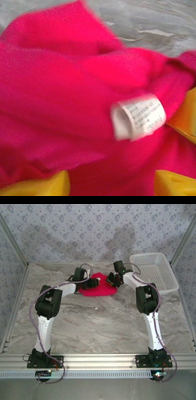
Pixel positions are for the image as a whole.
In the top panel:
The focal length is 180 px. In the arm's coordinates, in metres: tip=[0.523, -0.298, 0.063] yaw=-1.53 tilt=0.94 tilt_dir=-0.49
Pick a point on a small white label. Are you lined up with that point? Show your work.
Small white label: pixel (138, 116)
Spot straight below the gripper: (101, 180)
Offset right in the picture: about 0.005 m
Offset up in the picture: about 0.030 m
Picture right, in the arm's axes = (cos(yaw), sin(yaw)) = (cos(-1.53), sin(-1.53)) = (0.041, -0.999)
Picture up, in the arm's axes = (-sin(yaw), cos(yaw)) = (0.999, 0.041)
Move = offset right * picture right + offset up * picture up = 0.005 * (0.041, -0.999) + 0.030 * (0.999, 0.041) = (0.030, -0.004) m
Goal = tip + move = (0.523, -0.298) + (0.030, -0.004) = (0.553, -0.302) m
Length of the move = sqrt(0.030^2 + (-0.004)^2) = 0.030 m
Lined up (within 0.02 m)? 0.030 >= 0.02, so no
